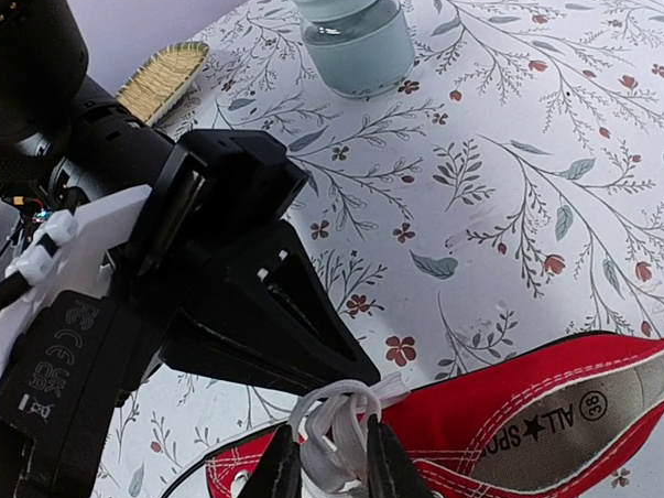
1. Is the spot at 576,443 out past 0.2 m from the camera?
No
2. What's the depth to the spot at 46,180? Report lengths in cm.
11.8 cm
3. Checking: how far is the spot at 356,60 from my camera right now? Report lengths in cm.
24.2 cm
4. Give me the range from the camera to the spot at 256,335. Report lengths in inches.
4.6 in
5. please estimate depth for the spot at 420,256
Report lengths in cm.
20.5 cm
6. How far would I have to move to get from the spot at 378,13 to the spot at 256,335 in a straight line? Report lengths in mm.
224 mm
